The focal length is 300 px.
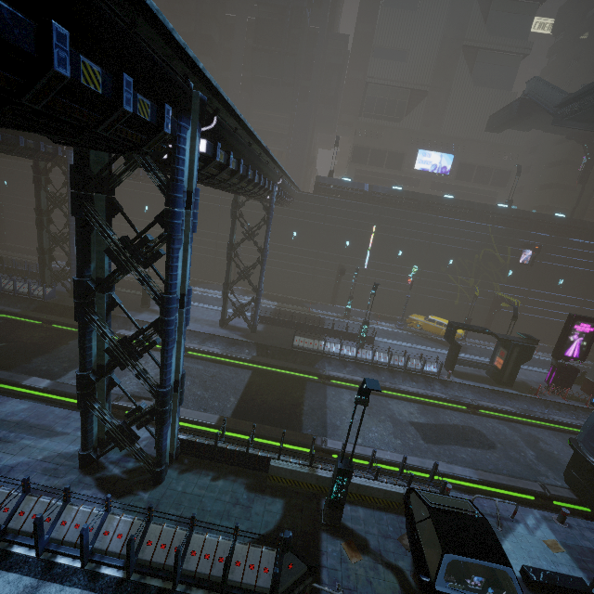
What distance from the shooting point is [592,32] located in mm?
40375

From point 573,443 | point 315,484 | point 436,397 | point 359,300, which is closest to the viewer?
point 315,484

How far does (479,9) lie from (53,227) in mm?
61978

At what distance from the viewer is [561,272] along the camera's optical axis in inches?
1280

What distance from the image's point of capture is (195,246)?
116 feet

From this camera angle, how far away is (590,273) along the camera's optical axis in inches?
1267

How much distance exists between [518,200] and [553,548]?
51.5 meters

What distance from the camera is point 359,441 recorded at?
15289 millimetres

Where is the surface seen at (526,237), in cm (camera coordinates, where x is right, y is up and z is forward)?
(2467, 643, 3189)

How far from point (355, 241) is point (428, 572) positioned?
29.9 metres

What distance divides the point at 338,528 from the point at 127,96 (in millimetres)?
12338

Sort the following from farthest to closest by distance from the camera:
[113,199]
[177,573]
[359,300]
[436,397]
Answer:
[359,300] → [436,397] → [113,199] → [177,573]

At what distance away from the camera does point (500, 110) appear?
32406 mm

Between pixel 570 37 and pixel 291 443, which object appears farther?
pixel 570 37

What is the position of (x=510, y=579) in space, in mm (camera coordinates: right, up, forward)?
(5259, -6947, 7301)

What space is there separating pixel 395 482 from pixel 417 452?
17.0 ft

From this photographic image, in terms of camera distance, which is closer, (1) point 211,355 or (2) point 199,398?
(2) point 199,398

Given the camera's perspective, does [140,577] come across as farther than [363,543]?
No

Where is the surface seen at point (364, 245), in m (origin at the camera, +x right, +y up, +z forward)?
(7.67, 5.88, 33.88)

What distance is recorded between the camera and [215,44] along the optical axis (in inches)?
1654

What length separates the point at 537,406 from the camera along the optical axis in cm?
2083

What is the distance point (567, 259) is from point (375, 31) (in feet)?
131

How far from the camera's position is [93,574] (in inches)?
294
